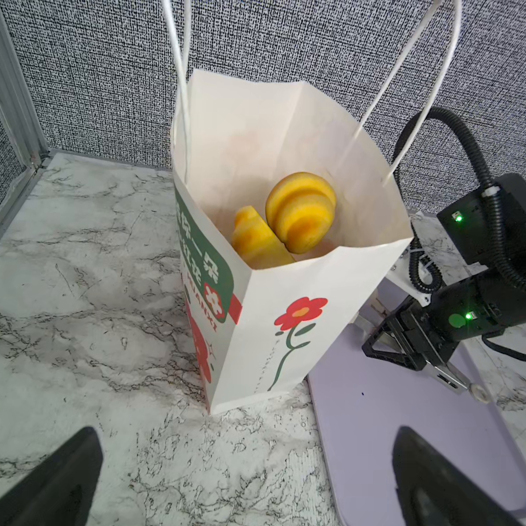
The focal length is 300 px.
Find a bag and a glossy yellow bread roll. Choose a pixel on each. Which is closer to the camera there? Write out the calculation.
Bag: pixel (252, 132), depth ≈ 30.4 cm
Glossy yellow bread roll: pixel (303, 201), depth ≈ 24.0 cm
Compare the depths: 24.0 < 30.4
Closer: glossy yellow bread roll
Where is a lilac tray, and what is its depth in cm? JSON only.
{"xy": [371, 397], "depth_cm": 39.1}
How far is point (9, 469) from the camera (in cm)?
28.7
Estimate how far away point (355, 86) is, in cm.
50.8
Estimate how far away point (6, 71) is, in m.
0.467
